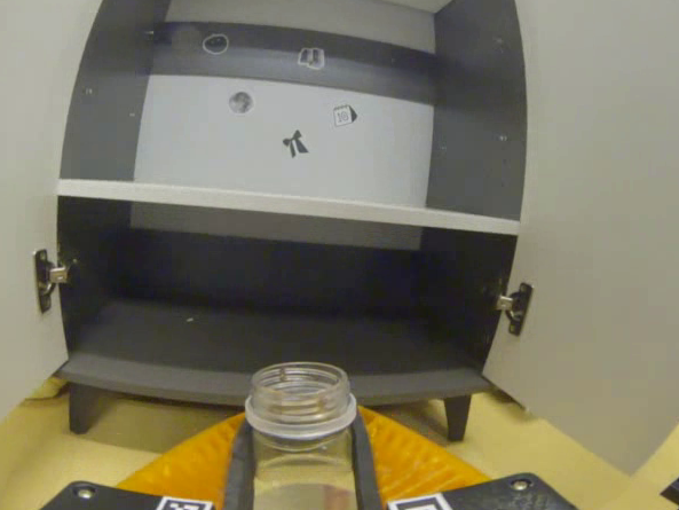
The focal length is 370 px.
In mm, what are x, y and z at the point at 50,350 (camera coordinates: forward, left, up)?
(270, 281, -116)

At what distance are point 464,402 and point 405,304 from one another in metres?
0.250

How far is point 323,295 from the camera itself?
0.607 m

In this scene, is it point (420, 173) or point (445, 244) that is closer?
point (445, 244)

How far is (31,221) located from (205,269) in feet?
1.096

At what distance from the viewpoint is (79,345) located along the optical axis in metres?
0.340

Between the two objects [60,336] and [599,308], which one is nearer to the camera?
[599,308]

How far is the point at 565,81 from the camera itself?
0.930 feet

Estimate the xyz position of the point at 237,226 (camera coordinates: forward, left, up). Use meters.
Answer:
(0.550, 0.158, 0.050)

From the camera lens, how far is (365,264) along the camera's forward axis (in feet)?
2.005

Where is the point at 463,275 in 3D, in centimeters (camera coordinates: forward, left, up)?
(48.3, -17.0, -3.4)

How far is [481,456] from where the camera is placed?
41.6 cm

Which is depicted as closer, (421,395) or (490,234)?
(421,395)

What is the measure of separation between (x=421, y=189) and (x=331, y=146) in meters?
0.186

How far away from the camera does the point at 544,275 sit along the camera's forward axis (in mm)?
328

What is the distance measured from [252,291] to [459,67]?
54.5cm

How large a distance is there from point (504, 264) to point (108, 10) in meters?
0.574

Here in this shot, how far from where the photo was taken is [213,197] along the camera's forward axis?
11.12 inches

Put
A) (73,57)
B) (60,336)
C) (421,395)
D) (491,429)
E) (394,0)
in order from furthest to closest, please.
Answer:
1. (394,0)
2. (491,429)
3. (421,395)
4. (60,336)
5. (73,57)

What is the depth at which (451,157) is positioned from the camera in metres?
0.552

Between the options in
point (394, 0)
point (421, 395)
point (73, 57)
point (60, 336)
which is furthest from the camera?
point (394, 0)

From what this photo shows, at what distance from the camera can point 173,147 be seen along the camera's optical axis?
53.0 centimetres

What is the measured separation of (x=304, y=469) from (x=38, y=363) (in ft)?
1.005
